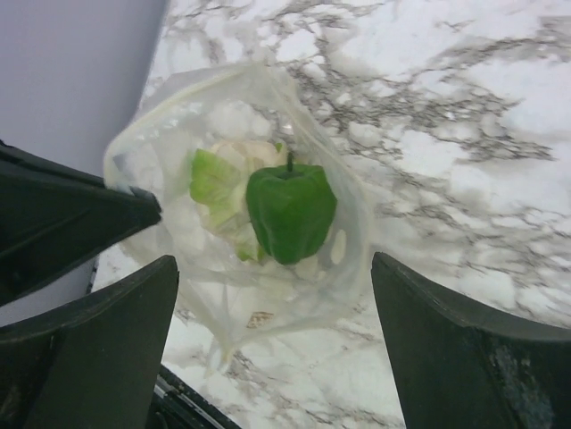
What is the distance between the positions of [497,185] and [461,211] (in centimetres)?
3.6

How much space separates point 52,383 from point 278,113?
390 millimetres

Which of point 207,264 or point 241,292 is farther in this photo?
point 207,264

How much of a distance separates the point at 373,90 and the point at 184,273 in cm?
32.3

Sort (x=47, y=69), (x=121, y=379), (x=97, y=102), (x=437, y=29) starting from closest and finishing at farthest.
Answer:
(x=121, y=379)
(x=437, y=29)
(x=47, y=69)
(x=97, y=102)

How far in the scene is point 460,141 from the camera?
0.32 m

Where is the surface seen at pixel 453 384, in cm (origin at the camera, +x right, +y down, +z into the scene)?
(3.6, 3.7, 7.5)

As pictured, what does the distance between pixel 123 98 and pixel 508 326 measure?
64.9cm

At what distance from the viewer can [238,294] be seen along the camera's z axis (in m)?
0.43

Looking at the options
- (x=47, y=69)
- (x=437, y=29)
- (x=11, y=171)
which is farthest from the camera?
(x=47, y=69)

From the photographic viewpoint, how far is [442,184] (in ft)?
1.07

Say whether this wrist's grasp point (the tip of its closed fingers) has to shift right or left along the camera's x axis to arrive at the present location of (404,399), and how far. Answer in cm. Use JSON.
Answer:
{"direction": "right", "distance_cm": 4.3}

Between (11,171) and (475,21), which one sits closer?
(11,171)

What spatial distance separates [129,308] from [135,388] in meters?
0.03

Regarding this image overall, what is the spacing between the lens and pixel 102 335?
0.09 m

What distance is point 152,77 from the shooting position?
0.56 m

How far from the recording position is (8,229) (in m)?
0.16

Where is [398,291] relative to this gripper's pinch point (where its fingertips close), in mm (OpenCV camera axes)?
(42, 5, -37)

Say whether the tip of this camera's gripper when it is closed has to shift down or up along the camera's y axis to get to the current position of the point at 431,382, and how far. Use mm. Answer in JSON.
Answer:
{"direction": "down", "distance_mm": 22}

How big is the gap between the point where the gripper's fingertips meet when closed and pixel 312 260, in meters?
0.24

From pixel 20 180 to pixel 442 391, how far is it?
0.18 m

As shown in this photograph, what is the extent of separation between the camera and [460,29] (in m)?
0.33

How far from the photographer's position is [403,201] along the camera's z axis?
341 millimetres

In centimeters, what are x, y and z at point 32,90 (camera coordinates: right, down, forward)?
(-35.8, -17.6, 48.5)

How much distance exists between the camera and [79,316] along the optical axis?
0.276 feet

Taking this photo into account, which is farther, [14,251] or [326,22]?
[326,22]

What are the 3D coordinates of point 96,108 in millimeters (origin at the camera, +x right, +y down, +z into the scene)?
(-308, -173, 559)
